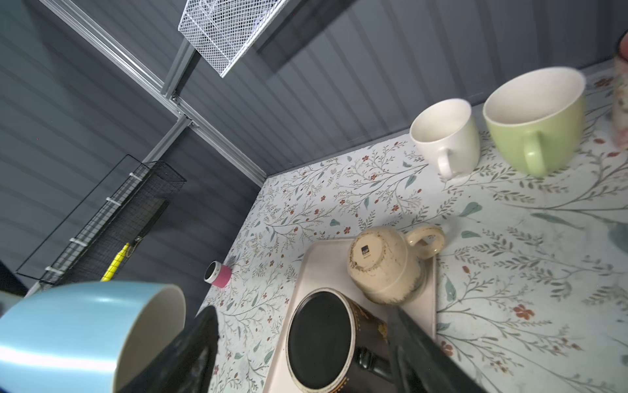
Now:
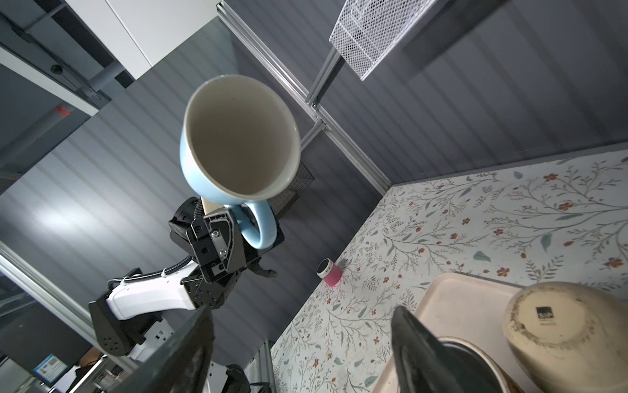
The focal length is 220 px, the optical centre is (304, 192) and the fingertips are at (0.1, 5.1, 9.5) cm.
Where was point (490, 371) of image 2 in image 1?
[339, 300]
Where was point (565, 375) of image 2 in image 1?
[376, 285]
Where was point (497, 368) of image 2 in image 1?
[343, 297]
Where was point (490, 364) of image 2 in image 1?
[340, 297]
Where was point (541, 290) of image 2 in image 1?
[362, 236]
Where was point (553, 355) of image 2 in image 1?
[370, 275]
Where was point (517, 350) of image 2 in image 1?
[355, 280]
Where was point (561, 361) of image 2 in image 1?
[374, 277]
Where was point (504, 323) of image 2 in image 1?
[347, 265]
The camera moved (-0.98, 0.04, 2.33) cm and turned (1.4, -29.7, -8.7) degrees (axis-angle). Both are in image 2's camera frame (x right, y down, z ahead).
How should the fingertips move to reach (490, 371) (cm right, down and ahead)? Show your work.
In image 1: (339, 300)
Lens distortion: small
Without the rotation = (339, 300) rotated by (-1.4, 29.7, 8.7) degrees = (457, 349)
Shift in x = 457 − 490 = -33 px
Pixels from centre = 457 − 304 = 153 px
Depth = (focal length × move right − pixels from centre × move ahead) ÷ shift = (220 × (-0.98) − 153 × 2.33) ÷ (-33) = (-215.6 − 356.49) ÷ (-33) = -572.09 ÷ (-33) = 17.3 cm
Right of the camera ≈ 14.7 cm
Down from the camera ≈ 13.1 cm
Offset = (right, down, depth) − fingertips = (14.7, 13.1, 17.3) − (0.1, 5.1, 9.5) = (14.6, 8.0, 7.8) cm
Between the fingers? no
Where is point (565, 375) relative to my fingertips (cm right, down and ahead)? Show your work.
In image 1: (376, 285)
Lens distortion: small
Without the rotation = (376, 285) rotated by (-1.4, 29.7, 8.7) degrees = (523, 354)
Shift in x = 523 − 565 = -42 px
Pixels from centre = 523 − 304 = 219 px
Depth = (focal length × move right − pixels from centre × move ahead) ÷ shift = (220 × (-0.98) − 219 × 2.33) ÷ (-42) = (-215.6 − 510.27) ÷ (-42) = -725.87 ÷ (-42) = 17.3 cm
Right of the camera ≈ 20.5 cm
Down from the camera ≈ 13.4 cm
Offset = (right, down, depth) − fingertips = (20.5, 13.4, 17.3) − (0.1, 5.1, 9.5) = (20.4, 8.3, 7.8) cm
Between the fingers? no
